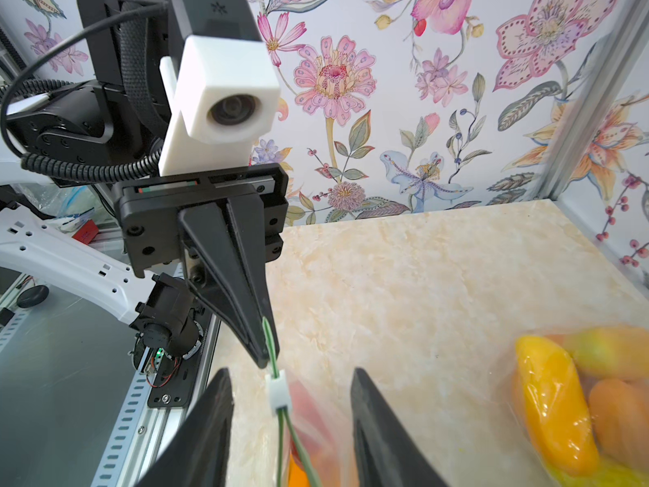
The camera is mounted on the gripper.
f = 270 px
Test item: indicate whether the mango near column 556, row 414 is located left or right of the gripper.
It's right for the mango near column 556, row 414.
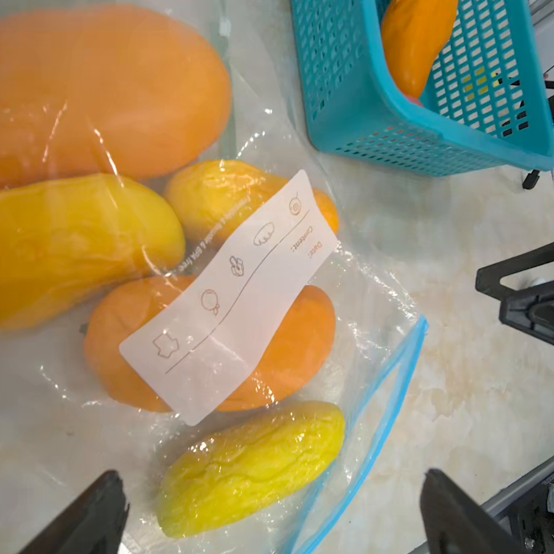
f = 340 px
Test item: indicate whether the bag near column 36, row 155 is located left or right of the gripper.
It's left for the bag.
